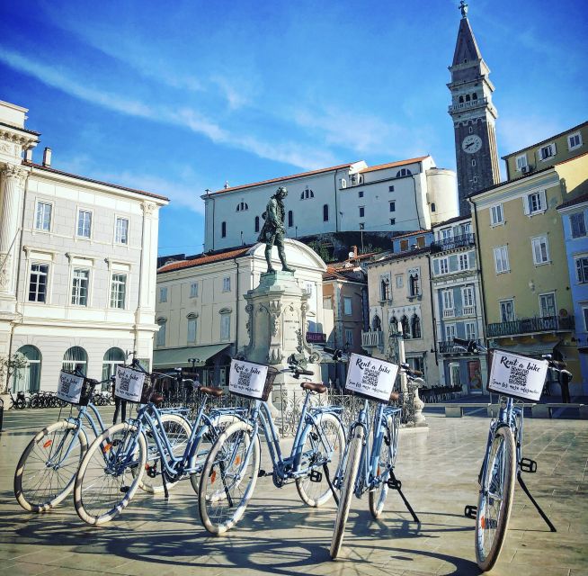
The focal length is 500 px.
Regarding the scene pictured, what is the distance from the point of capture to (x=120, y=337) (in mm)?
29812

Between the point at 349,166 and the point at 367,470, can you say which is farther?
the point at 349,166

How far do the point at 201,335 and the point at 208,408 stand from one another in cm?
2963

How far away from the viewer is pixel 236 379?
5.38 m

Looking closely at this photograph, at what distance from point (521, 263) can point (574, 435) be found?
82.1 feet

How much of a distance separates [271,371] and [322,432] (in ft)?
3.28

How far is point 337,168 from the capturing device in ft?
256

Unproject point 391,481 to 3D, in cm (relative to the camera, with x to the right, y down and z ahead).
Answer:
(96, 190, 490)

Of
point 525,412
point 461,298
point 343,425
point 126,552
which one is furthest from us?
point 461,298

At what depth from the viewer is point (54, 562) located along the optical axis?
384cm

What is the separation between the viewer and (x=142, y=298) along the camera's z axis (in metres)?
31.4

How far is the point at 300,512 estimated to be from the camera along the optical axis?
17.6ft

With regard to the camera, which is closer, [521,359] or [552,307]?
[521,359]

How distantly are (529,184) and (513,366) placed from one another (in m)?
34.1

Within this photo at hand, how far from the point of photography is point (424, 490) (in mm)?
6332

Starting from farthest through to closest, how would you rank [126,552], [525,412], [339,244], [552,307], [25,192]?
1. [339,244]
2. [552,307]
3. [25,192]
4. [525,412]
5. [126,552]

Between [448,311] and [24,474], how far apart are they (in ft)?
125

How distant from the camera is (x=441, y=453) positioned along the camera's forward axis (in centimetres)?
967

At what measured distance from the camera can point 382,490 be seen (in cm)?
531

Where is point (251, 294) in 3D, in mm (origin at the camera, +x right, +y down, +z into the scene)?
(-1190, 188, 13945)

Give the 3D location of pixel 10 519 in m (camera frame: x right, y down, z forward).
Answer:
(-2.83, 2.31, 5.00)

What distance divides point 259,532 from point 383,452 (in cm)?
150

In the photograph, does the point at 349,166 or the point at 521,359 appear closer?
the point at 521,359
